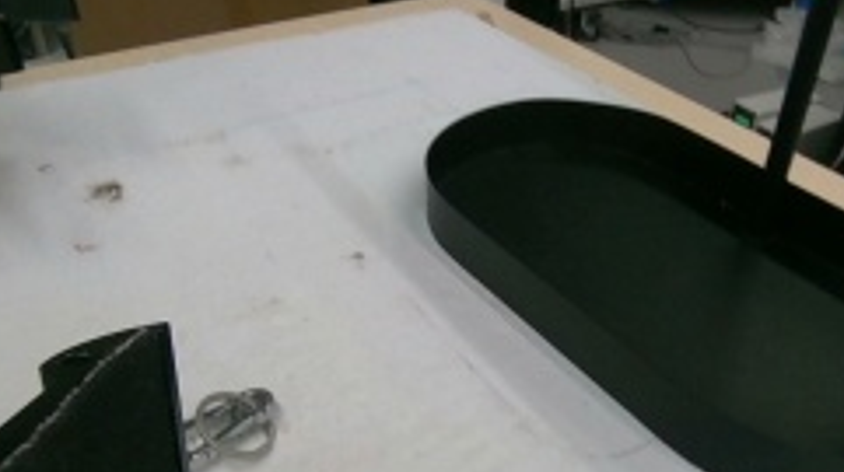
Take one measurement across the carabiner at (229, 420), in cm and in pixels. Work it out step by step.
Physical size ≈ 2.4 cm
Endpoints: (224, 395), (237, 456)
Apparent size = √((237 - 224)² + (456 - 395)²) = 62 px
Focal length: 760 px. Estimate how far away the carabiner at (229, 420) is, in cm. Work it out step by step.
Distance = focal length × physical size / apparent size = 760 × 2.4 / 62 = 29.4 cm
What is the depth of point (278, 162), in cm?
44.6
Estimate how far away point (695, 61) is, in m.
2.308
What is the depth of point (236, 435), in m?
0.278
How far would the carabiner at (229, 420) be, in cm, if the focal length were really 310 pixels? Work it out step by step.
Distance = focal length × physical size / apparent size = 310 × 2.4 / 62 = 12.0 cm
